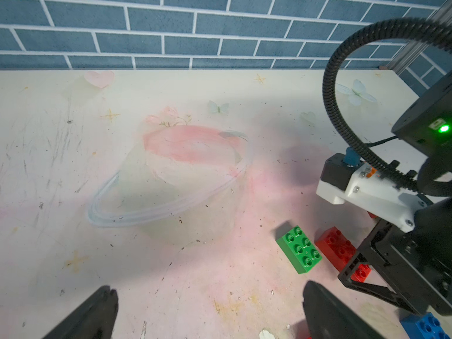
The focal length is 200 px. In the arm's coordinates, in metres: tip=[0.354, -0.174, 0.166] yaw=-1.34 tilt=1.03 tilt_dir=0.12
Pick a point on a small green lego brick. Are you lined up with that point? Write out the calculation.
Small green lego brick: at (303, 255)
Where the gripper would land if lowered vertically: (184, 298)
Offset right in the picture ~ 0.146 m
Offset up in the picture ~ 0.043 m
Picture right, in the arm's axes = (cos(yaw), sin(yaw)) = (cos(-1.34), sin(-1.34)) = (0.229, -0.973)
Picture up, in the arm's axes = (-sin(yaw), cos(yaw)) = (0.973, 0.229)
Move = offset right * picture right + offset up * picture up = 0.146 * (0.229, -0.973) + 0.043 * (0.973, 0.229) = (0.075, -0.132) m
New position = tip + move = (0.354, -0.174) + (0.075, -0.132) = (0.429, -0.306) m
Length of the move = sqrt(0.075**2 + (-0.132)**2) = 0.152 m
Lined up (within 0.02 m)? 0.152 >= 0.02, so no
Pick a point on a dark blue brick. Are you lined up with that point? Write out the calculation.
Dark blue brick: at (113, 43)
Where the gripper would land if lowered vertically: (184, 298)
Offset right in the picture ~ -0.161 m
Offset up in the picture ~ 0.388 m
Picture right, in the arm's axes = (cos(yaw), sin(yaw)) = (cos(-1.34), sin(-1.34)) = (0.229, -0.973)
Picture up, in the arm's axes = (-sin(yaw), cos(yaw)) = (0.973, 0.229)
Move = offset right * picture right + offset up * picture up = -0.161 * (0.229, -0.973) + 0.388 * (0.973, 0.229) = (0.341, 0.246) m
New position = tip + move = (0.354, -0.174) + (0.341, 0.246) = (0.695, 0.072) m
Length of the move = sqrt(0.341**2 + 0.246**2) = 0.420 m
Lined up (within 0.02 m)? 0.420 >= 0.02, so no
